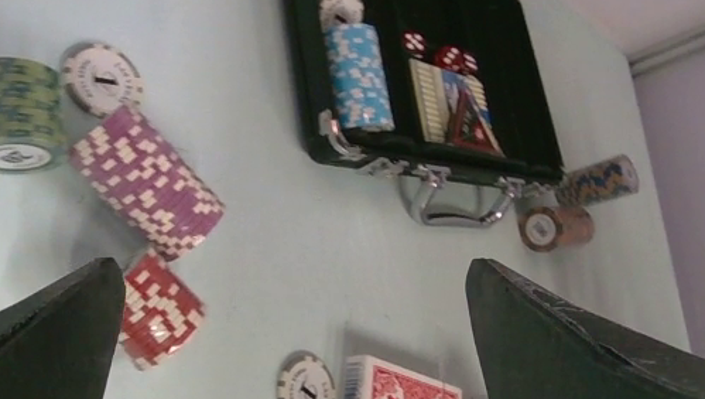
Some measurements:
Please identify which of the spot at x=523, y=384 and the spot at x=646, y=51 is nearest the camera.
The spot at x=523, y=384, I think.
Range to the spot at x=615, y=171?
The camera is 593 mm from the spot at x=615, y=171.
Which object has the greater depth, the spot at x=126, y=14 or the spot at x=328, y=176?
I'd go with the spot at x=328, y=176.
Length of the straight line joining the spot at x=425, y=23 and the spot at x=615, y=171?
Around 233 mm.
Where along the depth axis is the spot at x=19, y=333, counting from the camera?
Its depth is about 92 mm.
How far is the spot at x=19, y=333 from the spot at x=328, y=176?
Best guess: 307 mm.
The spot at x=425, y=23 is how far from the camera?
It's roughly 520 mm from the lens.
